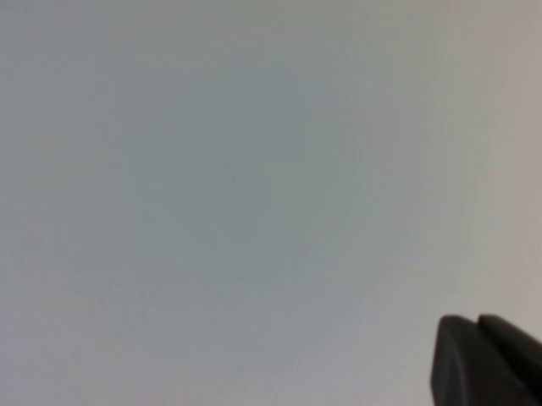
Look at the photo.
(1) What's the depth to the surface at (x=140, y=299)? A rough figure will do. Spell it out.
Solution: Sixty-two centimetres
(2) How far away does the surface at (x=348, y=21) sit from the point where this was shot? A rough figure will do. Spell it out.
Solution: Fifty-six centimetres
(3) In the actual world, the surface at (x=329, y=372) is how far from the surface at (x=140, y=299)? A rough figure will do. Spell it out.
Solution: Twenty-four centimetres
